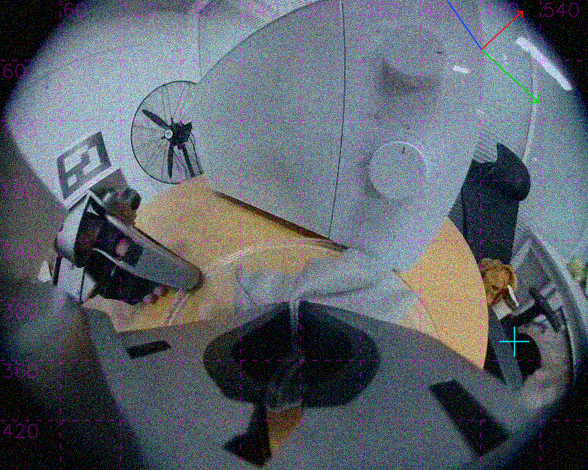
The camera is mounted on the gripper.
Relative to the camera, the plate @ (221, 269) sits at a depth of 15.0 cm.
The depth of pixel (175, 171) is 84.8 cm.
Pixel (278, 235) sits 20.4 cm from the camera.
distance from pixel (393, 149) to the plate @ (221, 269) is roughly 19.1 cm
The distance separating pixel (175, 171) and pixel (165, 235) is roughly 104.5 cm.
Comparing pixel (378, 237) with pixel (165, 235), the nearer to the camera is pixel (378, 237).
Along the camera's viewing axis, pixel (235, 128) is 15.9 cm out.
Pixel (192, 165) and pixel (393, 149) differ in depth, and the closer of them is pixel (393, 149).
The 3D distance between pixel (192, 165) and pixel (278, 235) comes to 121.7 cm.
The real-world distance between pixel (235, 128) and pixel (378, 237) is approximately 22.4 cm.
